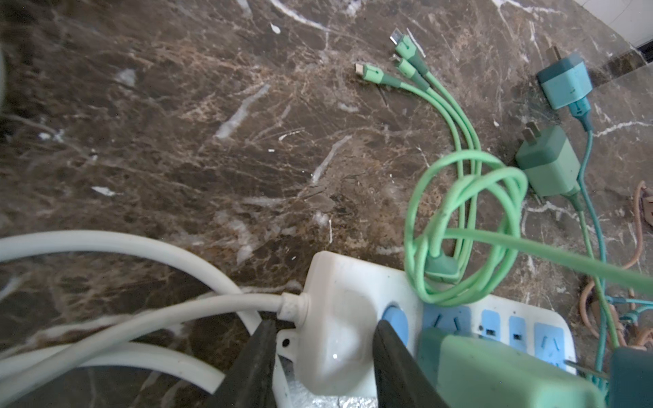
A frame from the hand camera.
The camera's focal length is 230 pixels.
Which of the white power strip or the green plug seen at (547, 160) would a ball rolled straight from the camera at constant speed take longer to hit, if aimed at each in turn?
The green plug.
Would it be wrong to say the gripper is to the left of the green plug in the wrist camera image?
No.
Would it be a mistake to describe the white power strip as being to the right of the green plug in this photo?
Yes.
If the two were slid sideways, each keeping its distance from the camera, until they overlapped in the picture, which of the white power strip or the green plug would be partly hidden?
The green plug.
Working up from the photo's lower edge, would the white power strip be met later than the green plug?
No.
